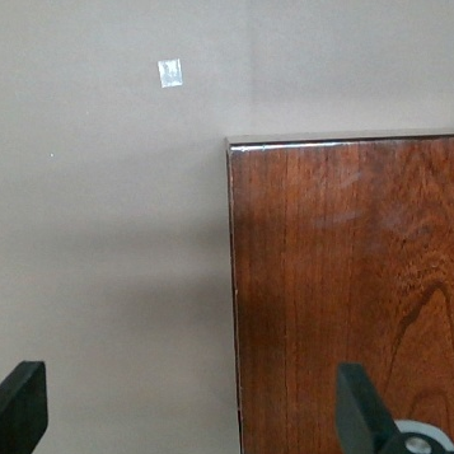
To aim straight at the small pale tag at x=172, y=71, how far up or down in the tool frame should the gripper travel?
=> In the tool frame, the up-or-down offset from the tool line to the small pale tag at x=172, y=71 is 0.160 m up.
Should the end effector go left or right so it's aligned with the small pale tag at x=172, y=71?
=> For alignment with the small pale tag at x=172, y=71, the direction of travel is left.
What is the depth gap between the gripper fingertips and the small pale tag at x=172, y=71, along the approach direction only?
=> Along the tool axis, the small pale tag at x=172, y=71 sits beyond the tool tip by 0.413 m.
